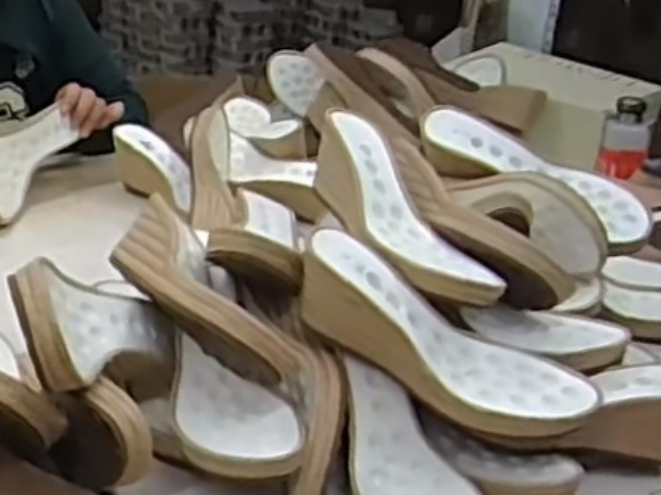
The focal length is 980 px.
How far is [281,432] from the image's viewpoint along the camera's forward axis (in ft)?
2.123

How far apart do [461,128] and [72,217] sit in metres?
0.511

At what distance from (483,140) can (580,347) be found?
0.261 m

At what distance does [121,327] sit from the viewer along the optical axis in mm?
678

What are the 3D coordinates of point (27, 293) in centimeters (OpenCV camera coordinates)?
(-17.2, 2.6, 54.9)

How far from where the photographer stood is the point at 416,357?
66.9 cm

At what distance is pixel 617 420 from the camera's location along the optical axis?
70.8 cm

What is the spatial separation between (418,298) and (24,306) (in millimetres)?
284

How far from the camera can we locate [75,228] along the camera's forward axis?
1.161 meters

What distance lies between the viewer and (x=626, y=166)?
53.84 inches

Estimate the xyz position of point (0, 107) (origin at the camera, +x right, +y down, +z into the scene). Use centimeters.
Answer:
(-47.5, -20.1, 139.8)

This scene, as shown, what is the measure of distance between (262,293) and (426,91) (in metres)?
0.651

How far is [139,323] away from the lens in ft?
2.319

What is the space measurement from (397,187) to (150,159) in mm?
506

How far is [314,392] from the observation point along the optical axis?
2.195 feet

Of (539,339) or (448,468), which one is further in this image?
(539,339)

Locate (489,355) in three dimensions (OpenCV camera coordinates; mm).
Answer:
(116, 79, 713)

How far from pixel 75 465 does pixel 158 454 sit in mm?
69

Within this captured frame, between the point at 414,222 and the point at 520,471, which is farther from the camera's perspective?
the point at 414,222

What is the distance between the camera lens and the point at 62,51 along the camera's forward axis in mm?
1418
